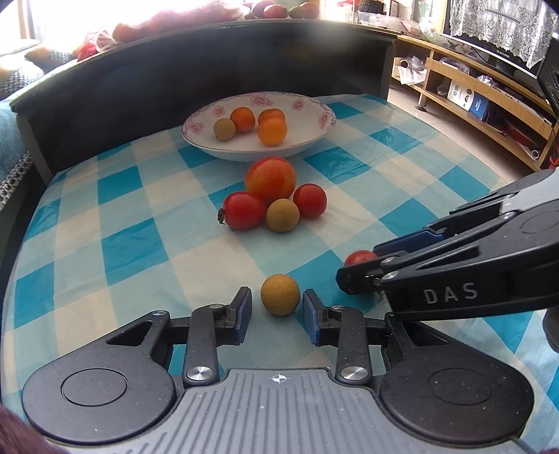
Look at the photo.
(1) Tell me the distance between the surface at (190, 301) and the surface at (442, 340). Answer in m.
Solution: Roughly 0.153 m
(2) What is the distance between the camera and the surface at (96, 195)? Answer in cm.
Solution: Roughly 24.6 cm
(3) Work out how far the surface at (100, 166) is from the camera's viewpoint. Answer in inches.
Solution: Roughly 11.3 in
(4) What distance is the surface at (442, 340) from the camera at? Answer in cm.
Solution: Roughly 7.3 cm
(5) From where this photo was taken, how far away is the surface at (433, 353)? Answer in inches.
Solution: Roughly 2.4 in
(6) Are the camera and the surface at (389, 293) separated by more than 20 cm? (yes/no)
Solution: No
